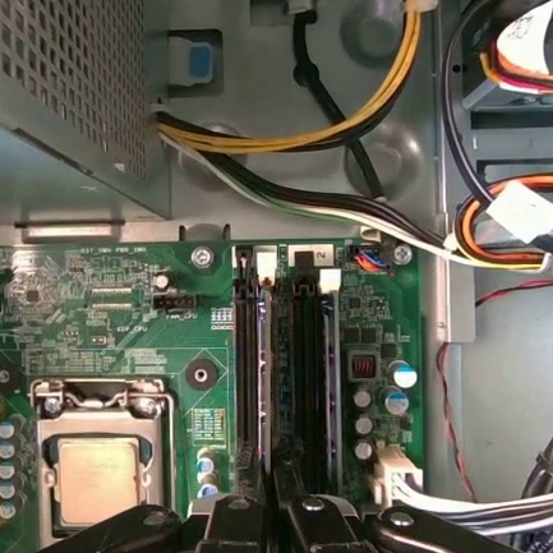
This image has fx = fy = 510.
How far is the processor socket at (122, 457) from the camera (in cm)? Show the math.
Real size: about 4.8 cm
Edges: (39, 463), (171, 455)
Apparent size = sqrt((171 - 39)^2 + (463 - 455)^2) = 132 px
Depth = focal length * real size / apparent size = 510 * 4.8 / 132 = 18.5 cm
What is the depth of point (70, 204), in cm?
15.1
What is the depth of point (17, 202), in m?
0.14
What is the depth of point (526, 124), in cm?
18.6
